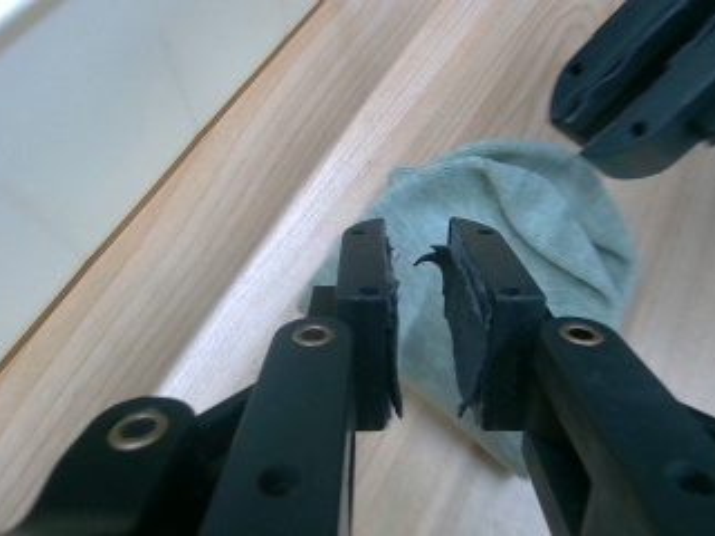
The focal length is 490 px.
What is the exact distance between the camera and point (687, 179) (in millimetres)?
176

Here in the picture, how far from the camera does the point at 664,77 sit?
0.293ft

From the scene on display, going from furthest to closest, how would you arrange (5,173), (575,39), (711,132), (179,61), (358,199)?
(575,39) > (358,199) > (179,61) > (5,173) > (711,132)

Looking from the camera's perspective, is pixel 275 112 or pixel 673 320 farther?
pixel 275 112

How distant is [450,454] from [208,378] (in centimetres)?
7.4

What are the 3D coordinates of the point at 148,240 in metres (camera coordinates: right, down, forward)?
(-0.069, -0.009, 0.164)

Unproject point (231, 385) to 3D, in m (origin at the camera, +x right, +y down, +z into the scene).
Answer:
(-0.037, 0.035, 0.145)

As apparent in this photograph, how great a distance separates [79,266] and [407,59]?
14.5 centimetres

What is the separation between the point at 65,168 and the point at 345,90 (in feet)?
0.345

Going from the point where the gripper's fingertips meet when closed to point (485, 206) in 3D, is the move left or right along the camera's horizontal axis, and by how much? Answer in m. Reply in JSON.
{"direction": "right", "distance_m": 0.020}

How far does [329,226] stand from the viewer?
0.548 feet

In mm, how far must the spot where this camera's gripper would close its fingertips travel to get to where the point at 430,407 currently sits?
45

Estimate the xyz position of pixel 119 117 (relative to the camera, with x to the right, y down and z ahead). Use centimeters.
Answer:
(-6.6, -4.2, 13.8)

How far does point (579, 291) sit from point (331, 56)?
137mm

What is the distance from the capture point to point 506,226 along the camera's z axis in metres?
0.131

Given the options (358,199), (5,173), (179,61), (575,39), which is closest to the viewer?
(5,173)

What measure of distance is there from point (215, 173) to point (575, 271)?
12.4 cm

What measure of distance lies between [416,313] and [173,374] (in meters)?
0.075

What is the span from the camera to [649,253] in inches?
6.43

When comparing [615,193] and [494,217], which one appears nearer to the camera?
[494,217]

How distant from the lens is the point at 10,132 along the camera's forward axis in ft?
0.360

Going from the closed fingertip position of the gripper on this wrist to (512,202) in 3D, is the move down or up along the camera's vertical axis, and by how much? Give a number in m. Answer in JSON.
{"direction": "up", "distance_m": 0.025}

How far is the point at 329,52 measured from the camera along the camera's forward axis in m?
0.202

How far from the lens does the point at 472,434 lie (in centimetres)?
13.6

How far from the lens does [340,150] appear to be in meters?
0.180

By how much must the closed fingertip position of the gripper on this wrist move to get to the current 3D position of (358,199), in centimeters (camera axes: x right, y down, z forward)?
(-1.5, -3.2, 5.9)
